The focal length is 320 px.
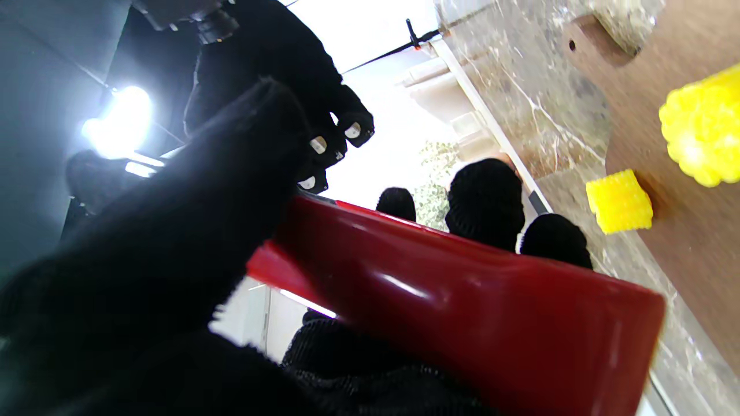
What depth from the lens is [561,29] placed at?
0.293 meters

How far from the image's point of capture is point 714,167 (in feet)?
0.460

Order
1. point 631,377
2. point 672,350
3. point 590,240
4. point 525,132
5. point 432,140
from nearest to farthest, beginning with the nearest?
point 631,377, point 672,350, point 590,240, point 525,132, point 432,140

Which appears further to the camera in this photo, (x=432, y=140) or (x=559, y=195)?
(x=432, y=140)

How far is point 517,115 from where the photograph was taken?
0.518 m

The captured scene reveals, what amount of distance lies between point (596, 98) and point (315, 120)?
0.830 ft

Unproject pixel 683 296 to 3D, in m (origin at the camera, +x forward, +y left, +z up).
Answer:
(0.251, -0.250, -0.068)

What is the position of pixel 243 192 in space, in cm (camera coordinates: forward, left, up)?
(6.4, 2.7, 0.4)

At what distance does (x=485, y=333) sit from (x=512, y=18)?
42.7cm

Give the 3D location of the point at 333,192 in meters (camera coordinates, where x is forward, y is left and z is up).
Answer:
(0.826, 0.105, 0.055)

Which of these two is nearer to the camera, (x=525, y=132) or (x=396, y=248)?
(x=396, y=248)

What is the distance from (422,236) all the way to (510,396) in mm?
41

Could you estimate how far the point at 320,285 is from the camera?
0.092 m

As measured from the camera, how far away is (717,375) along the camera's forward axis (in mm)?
266

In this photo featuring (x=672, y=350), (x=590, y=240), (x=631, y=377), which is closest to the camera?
(x=631, y=377)

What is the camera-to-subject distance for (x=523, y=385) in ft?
0.224

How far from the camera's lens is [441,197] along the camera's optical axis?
717mm

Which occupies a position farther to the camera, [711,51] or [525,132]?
[525,132]

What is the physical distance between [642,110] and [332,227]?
9.63 inches

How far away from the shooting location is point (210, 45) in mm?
173

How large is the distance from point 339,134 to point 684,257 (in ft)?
0.889

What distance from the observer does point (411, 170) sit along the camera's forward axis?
0.781 meters

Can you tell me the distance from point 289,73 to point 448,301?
0.183m
